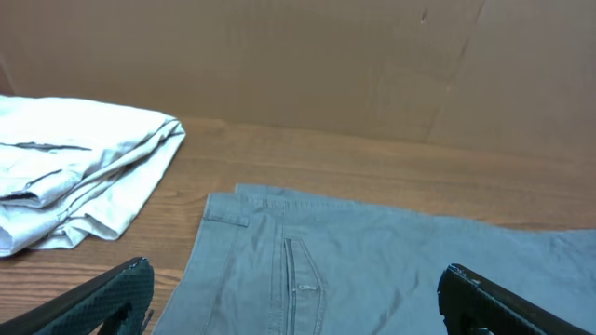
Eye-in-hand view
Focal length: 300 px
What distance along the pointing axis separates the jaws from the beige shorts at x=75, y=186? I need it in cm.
19.8 centimetres
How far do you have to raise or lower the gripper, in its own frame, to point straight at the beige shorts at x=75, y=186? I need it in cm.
down 8.1 centimetres
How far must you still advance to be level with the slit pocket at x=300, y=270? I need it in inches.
6.2 inches
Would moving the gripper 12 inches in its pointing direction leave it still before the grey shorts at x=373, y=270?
no
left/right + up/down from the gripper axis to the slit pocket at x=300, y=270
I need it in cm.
right 0.1 centimetres, down 15.5 centimetres
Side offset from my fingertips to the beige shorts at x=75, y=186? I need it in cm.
left 23.1 centimetres
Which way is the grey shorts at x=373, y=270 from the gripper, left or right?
right
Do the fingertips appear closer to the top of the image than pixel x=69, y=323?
yes
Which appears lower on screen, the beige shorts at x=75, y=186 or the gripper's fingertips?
the gripper's fingertips
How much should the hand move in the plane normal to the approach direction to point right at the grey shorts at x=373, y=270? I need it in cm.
right 7.9 centimetres, down 16.7 centimetres
